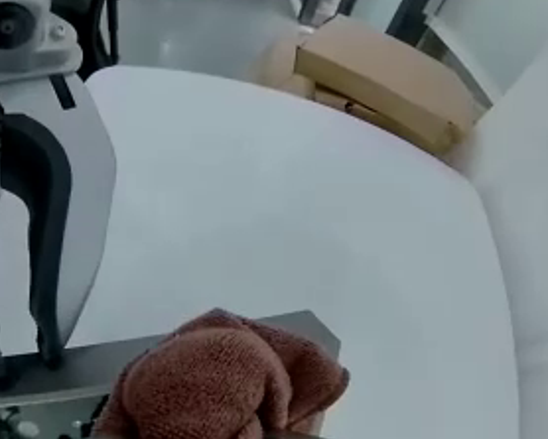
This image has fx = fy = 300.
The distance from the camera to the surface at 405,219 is 36.1cm.
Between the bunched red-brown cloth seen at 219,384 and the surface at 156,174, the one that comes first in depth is the bunched red-brown cloth seen at 219,384.
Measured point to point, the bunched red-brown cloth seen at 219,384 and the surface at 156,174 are 24.1cm apart.
